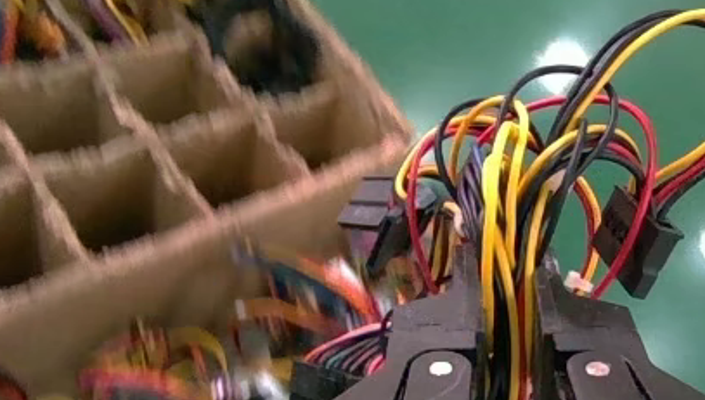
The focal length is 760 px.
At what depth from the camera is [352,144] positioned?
70.2 centimetres

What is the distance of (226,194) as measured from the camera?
2.248ft

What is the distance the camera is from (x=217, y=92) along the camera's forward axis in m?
0.658

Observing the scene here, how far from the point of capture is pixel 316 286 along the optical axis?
51.9 centimetres

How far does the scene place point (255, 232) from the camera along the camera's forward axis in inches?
22.30

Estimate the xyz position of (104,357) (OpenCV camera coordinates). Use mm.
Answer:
(-168, 109, 538)

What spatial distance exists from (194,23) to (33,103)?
0.145 meters

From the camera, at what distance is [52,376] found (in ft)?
1.737

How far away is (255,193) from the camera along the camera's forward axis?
680 mm

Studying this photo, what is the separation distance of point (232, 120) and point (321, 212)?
0.103 meters

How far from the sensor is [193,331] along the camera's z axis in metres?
0.587

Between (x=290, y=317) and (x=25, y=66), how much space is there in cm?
26.9

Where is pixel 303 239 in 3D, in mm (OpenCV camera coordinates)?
(-36, 32, 609)

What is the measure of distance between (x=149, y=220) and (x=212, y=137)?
0.274 ft

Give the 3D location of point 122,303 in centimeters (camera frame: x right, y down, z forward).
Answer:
(-15.3, 7.1, 52.8)

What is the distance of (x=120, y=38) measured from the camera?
2.142ft
